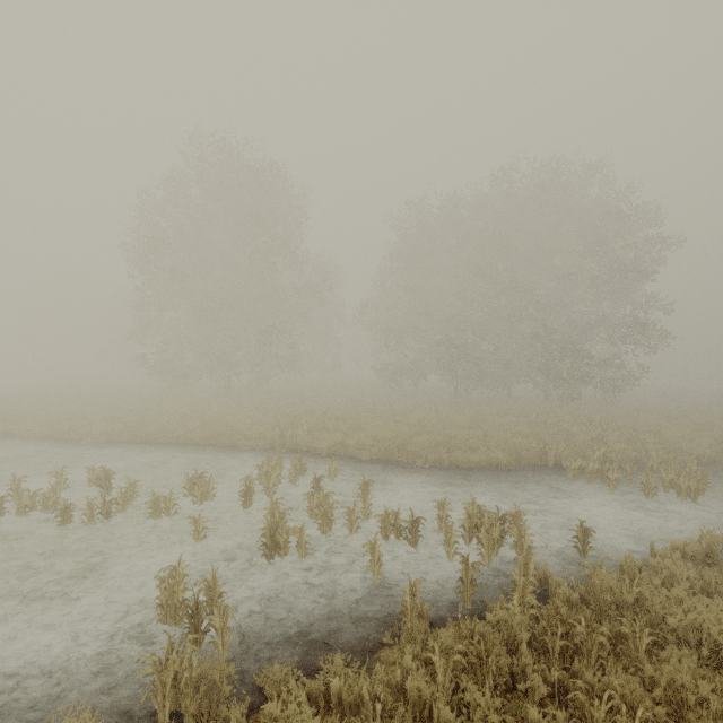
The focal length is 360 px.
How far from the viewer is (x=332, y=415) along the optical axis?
1947cm

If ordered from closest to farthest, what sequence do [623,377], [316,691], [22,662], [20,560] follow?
[316,691]
[22,662]
[20,560]
[623,377]

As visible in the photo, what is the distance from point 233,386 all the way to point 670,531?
3009cm

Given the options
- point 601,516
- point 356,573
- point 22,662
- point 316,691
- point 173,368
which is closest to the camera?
point 316,691

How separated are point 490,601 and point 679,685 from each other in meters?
2.36

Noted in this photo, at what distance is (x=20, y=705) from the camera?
12.9 feet

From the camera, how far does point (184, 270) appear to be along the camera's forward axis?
22609 millimetres

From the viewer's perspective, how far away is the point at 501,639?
4520mm

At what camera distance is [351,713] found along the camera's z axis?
12.4ft

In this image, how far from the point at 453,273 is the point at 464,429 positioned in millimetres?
17576

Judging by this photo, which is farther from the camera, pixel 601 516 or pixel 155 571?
pixel 601 516

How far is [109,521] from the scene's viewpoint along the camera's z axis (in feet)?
26.4

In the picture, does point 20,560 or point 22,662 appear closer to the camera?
point 22,662

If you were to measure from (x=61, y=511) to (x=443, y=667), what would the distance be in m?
8.28

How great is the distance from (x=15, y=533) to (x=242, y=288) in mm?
20823

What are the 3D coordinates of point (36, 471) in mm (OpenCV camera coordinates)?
(-10360, 3513, 11531)

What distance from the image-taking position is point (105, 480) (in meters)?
9.48

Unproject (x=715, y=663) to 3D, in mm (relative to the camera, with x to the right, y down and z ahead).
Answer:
(4202, 3585, 4289)

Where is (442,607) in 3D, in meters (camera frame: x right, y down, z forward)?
(1.23, 3.75, 5.52)

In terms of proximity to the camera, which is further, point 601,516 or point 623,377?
point 623,377

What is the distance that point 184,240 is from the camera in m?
23.6

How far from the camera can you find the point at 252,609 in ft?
18.1
